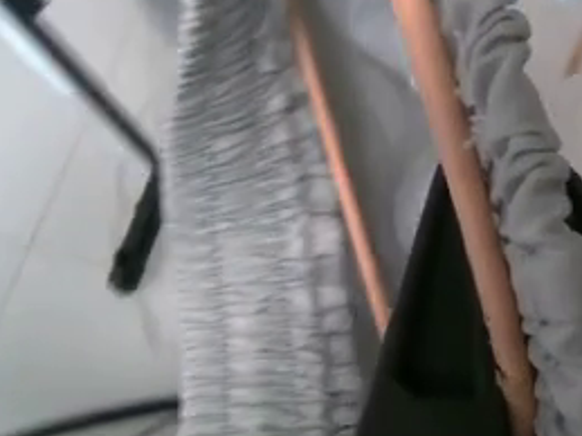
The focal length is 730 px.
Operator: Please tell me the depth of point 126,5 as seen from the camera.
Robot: 1.35m.
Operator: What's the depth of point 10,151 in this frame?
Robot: 1.30m.
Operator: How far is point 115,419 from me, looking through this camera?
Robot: 1.13m.
